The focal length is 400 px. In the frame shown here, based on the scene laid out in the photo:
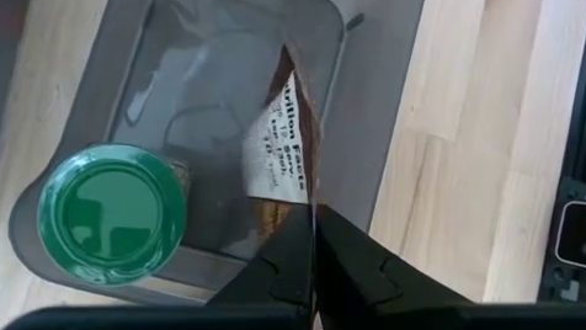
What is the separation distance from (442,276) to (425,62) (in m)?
0.15

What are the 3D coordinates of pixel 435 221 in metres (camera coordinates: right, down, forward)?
(0.095, 0.038, 0.277)

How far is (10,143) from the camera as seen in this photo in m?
0.21

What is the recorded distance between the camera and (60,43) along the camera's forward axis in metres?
0.22

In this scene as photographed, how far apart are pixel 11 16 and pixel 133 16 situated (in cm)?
6.3

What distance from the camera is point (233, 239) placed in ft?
0.79

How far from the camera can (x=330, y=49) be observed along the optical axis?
25.9 cm

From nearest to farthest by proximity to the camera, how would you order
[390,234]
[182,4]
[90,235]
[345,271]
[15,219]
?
[345,271] → [90,235] → [15,219] → [182,4] → [390,234]

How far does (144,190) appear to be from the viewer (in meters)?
0.12

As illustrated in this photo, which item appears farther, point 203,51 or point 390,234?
point 390,234

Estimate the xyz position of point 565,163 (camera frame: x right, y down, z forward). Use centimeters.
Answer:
(20.2, -0.2, 30.7)

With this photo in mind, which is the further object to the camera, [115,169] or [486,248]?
[486,248]

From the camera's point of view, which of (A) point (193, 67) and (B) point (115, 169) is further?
(A) point (193, 67)

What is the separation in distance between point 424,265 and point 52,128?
0.808 feet

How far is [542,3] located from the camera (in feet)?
1.00

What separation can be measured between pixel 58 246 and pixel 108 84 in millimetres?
135

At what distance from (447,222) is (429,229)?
0.01 metres

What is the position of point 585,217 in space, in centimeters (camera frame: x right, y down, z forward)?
(19.5, 3.5, 27.8)

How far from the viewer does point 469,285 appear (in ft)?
0.93

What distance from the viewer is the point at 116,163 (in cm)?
12.1

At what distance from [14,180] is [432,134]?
0.26m

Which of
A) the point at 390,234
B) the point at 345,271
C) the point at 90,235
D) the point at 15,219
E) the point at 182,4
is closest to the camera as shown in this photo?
the point at 345,271

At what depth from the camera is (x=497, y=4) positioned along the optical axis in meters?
0.30
